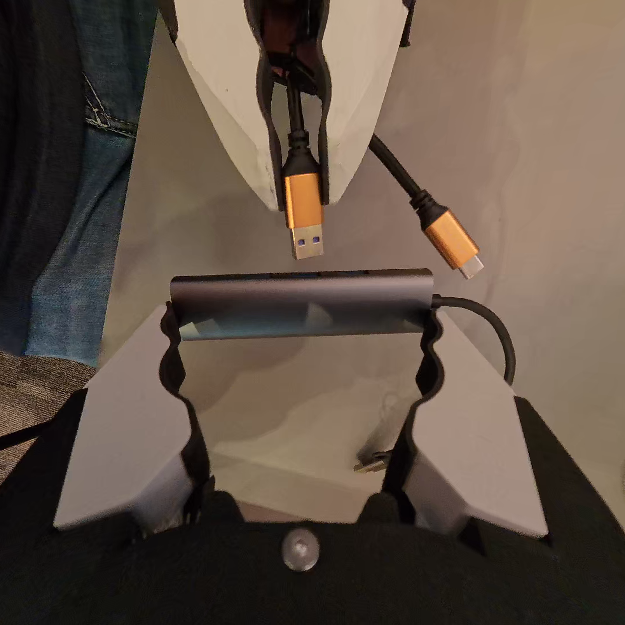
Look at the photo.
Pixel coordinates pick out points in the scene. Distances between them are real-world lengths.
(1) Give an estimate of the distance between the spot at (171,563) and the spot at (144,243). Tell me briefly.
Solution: ~24.8 centimeters
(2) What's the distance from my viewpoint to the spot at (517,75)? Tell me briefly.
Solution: It's about 22.8 centimeters away.
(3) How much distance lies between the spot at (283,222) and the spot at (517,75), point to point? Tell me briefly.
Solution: Around 18.2 centimeters, point to point.
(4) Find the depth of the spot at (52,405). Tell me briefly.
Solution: The camera is 99.7 centimeters from the spot at (52,405).
